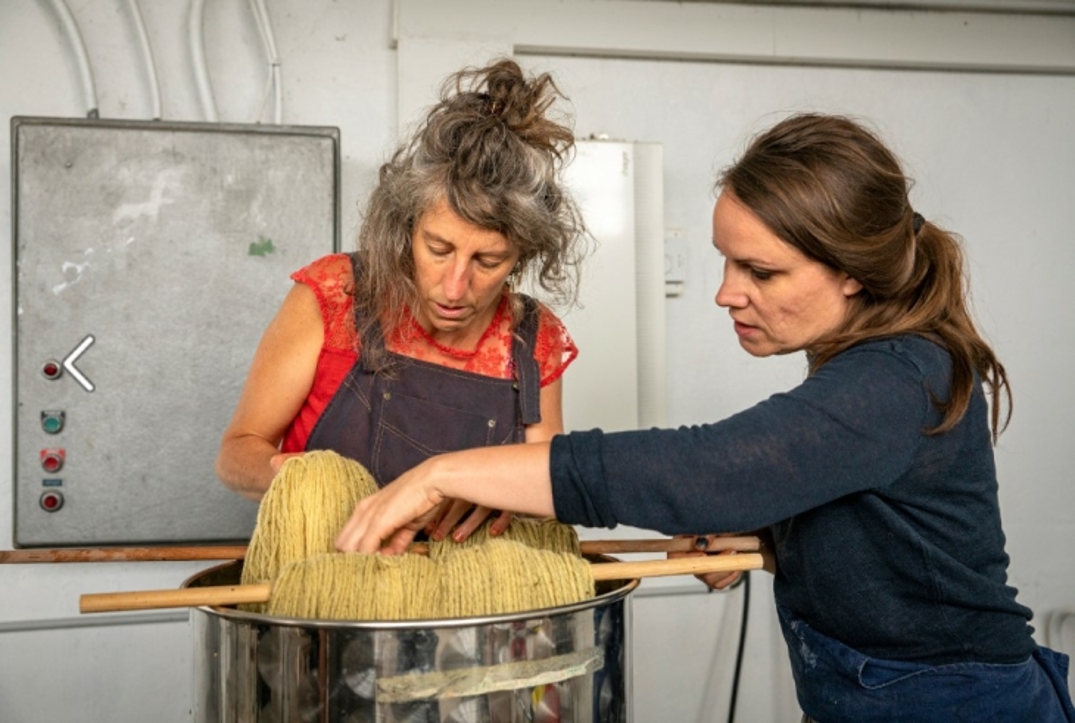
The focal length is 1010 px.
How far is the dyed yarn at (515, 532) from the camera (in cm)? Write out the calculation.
Endpoints: (421, 542), (579, 542)
True size ~ 18.7 cm
Size in pixels = 579 - 421 = 158 px
Distance = focal length * true size / size in pixels = 1010 * 18.7 / 158 = 119.5 cm
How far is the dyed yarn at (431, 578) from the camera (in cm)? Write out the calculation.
Endpoints: (269, 594), (590, 572)
True size ~ 29.5 cm
Size in pixels = sqrt((590 - 269)**2 + (594 - 572)**2) = 322 px
Distance = focal length * true size / size in pixels = 1010 * 29.5 / 322 = 92.5 cm
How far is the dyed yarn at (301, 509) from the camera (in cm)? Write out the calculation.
Endpoints: (337, 454), (245, 584)
True size ~ 17.0 cm
Size in pixels = sqrt((337 - 245)**2 + (584 - 454)**2) = 159 px
Distance = focal length * true size / size in pixels = 1010 * 17.0 / 159 = 108.0 cm
